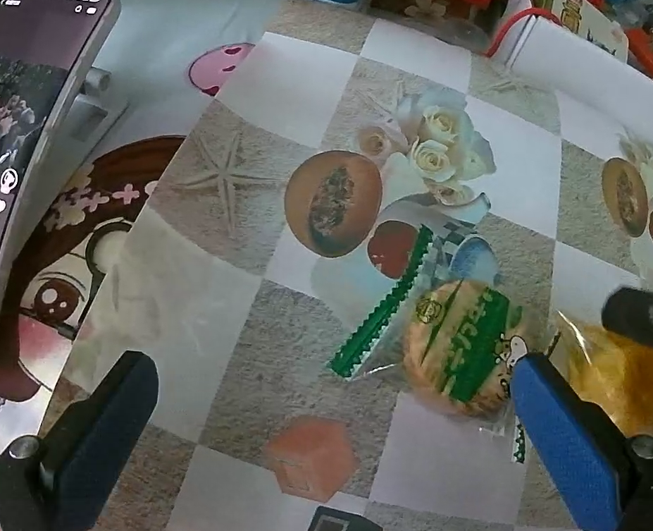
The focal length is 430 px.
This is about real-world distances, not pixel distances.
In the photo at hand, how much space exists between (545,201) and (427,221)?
6.8 cm

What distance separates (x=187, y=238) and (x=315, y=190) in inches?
2.33

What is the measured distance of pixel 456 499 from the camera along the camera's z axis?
13.8 cm

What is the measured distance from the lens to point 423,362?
13.9 centimetres

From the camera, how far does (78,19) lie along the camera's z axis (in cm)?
13.1

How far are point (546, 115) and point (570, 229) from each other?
73 mm

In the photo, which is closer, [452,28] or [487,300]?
[487,300]

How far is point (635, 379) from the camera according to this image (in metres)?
0.13

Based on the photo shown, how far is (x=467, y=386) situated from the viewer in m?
0.14

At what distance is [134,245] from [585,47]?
11.62 inches

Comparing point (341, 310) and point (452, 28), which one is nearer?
point (341, 310)

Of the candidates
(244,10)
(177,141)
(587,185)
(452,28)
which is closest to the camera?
(177,141)

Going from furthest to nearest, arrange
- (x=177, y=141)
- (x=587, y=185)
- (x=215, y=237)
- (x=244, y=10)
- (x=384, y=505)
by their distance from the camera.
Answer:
(x=244, y=10), (x=587, y=185), (x=177, y=141), (x=215, y=237), (x=384, y=505)

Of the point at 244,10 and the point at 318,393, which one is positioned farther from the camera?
the point at 244,10

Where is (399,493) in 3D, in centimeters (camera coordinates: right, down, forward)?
(2.5, 8.1, 13.7)

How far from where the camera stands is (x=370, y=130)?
0.20 metres

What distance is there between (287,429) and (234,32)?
0.21m

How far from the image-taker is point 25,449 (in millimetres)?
64

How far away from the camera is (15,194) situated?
0.13 meters

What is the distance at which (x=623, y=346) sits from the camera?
0.435 feet

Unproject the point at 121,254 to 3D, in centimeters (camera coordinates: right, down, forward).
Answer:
(-6.6, -0.3, 13.0)

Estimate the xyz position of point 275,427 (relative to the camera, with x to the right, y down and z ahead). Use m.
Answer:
(-0.017, 0.056, 0.141)

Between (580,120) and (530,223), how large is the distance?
0.09 metres
